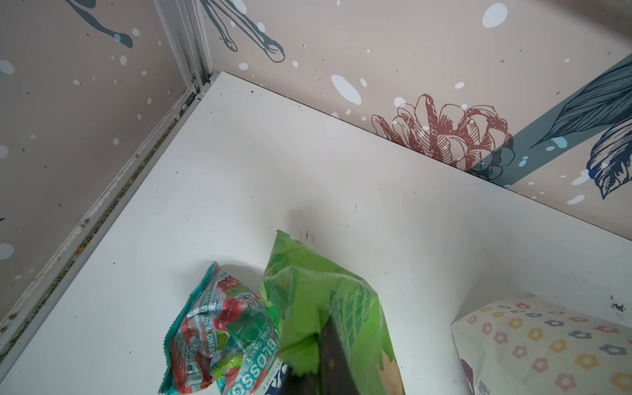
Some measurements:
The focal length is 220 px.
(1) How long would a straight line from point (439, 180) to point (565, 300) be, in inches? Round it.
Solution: About 10 in
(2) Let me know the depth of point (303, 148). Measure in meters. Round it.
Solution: About 0.37 m
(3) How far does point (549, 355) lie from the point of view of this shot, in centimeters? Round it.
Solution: About 20 cm
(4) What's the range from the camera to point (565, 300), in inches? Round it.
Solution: About 14 in
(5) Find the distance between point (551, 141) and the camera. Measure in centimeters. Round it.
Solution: About 35 cm
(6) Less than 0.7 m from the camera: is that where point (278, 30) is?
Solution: Yes
